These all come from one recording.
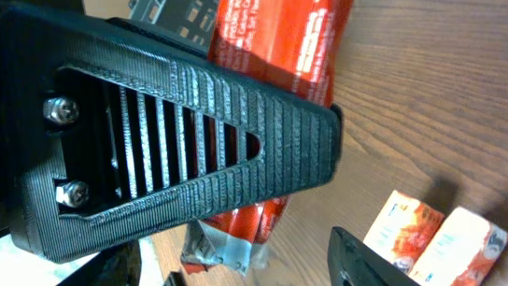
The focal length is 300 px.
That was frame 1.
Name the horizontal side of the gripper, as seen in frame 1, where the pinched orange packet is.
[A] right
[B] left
[A] right
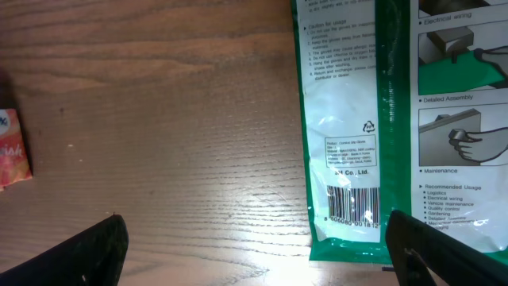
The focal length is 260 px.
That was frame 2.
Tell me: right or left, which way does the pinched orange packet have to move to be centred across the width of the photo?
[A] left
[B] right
[B] right
